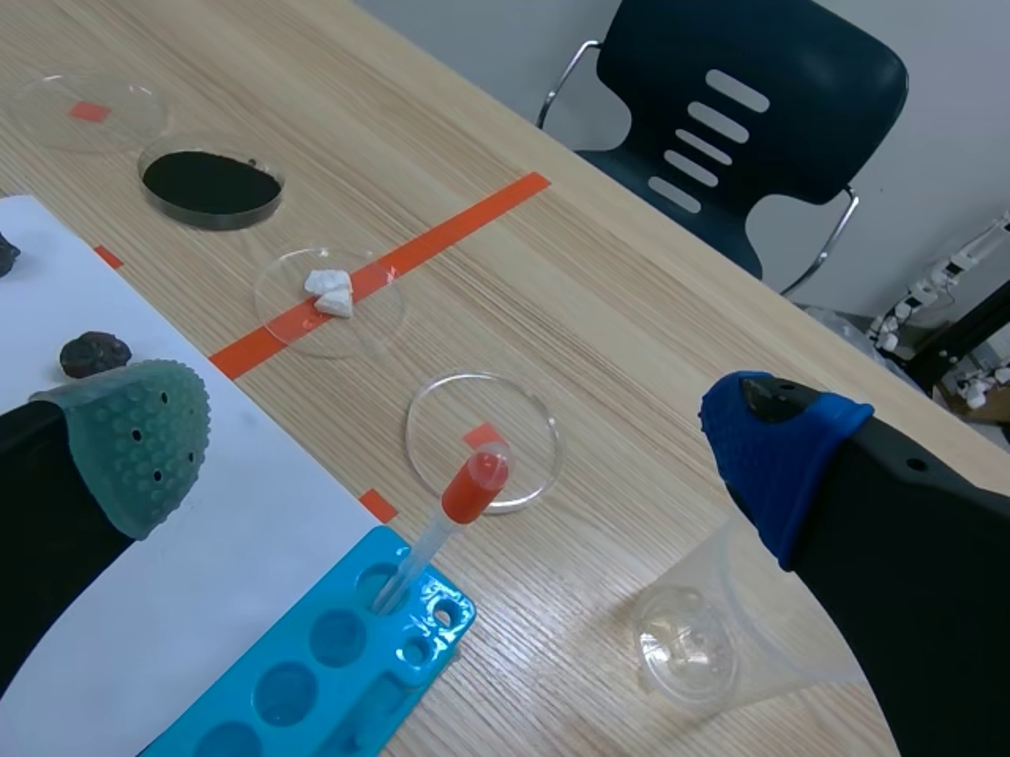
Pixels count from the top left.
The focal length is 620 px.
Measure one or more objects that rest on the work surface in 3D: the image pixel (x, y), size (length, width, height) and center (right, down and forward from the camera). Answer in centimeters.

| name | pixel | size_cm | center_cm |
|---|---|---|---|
| clear petri dish | [685, 647] | [5.4, 1.3, 6.9] | [8.1, 12.2, 27.7] |

